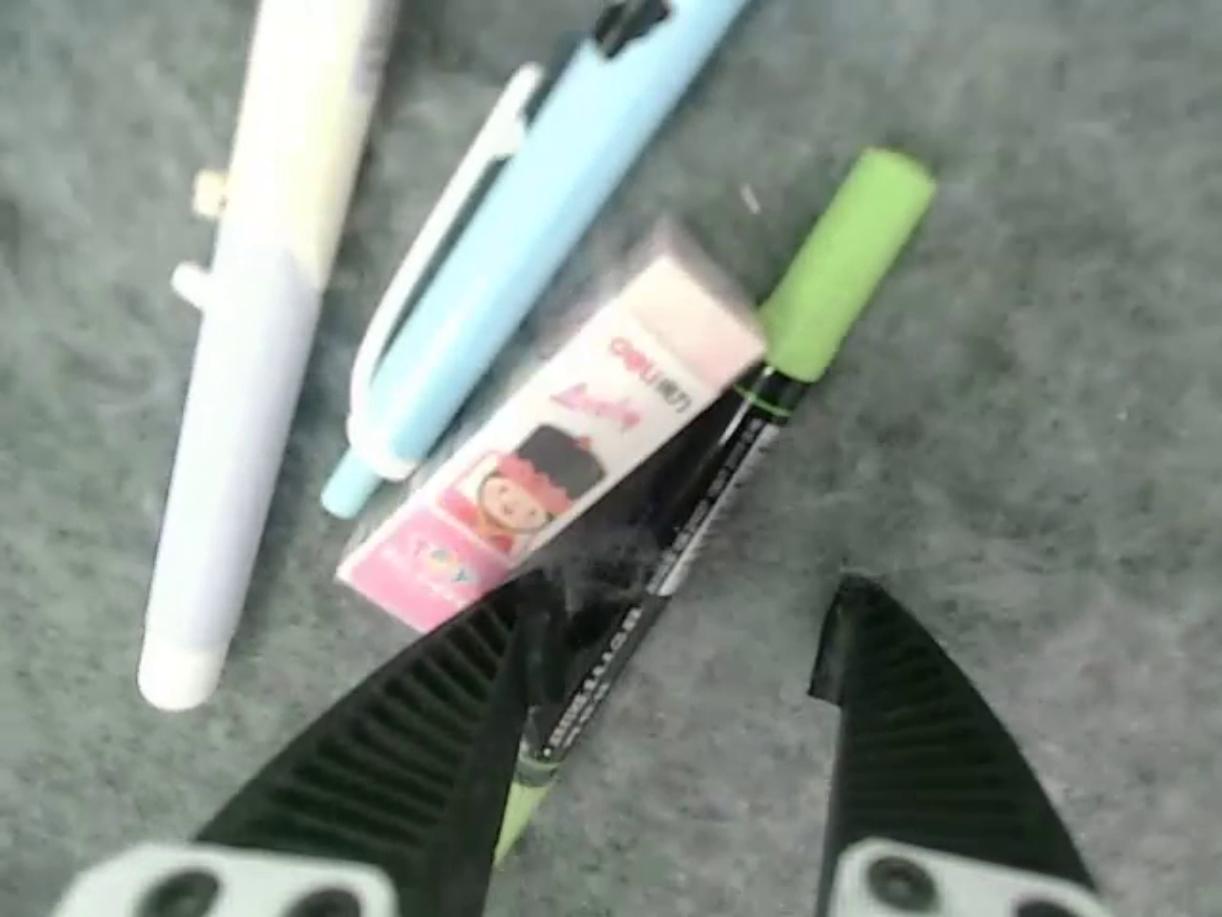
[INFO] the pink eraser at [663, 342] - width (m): 0.017
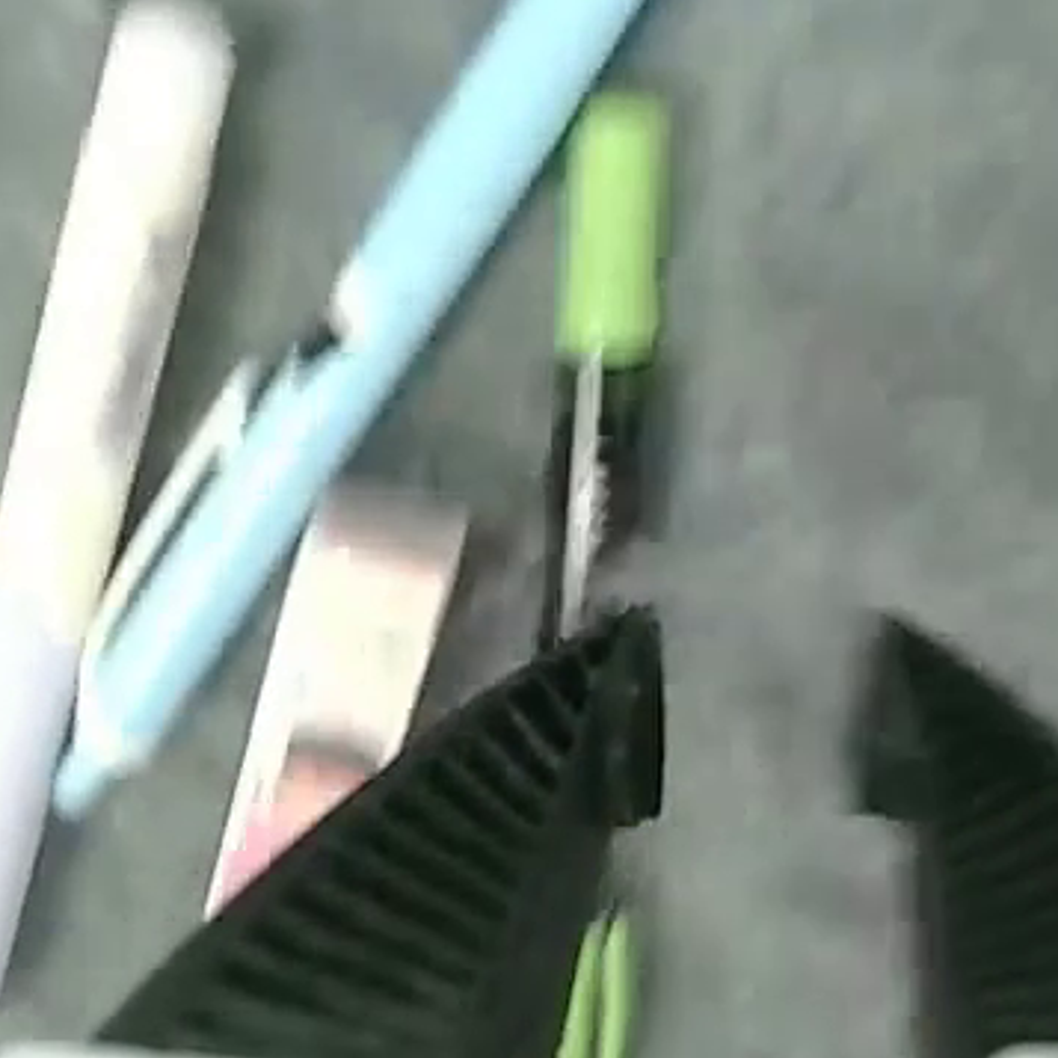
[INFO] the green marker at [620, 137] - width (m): 0.010
